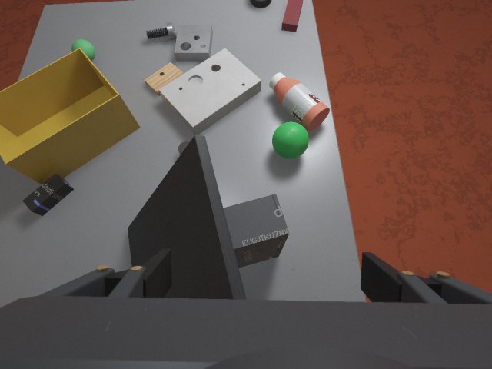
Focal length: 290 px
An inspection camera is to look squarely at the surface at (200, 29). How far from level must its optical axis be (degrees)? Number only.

90

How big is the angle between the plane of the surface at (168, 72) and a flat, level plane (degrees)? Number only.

1

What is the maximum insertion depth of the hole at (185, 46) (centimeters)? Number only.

1.6

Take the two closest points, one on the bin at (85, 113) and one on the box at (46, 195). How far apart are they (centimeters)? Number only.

0.5

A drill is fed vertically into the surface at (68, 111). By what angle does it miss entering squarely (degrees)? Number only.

2

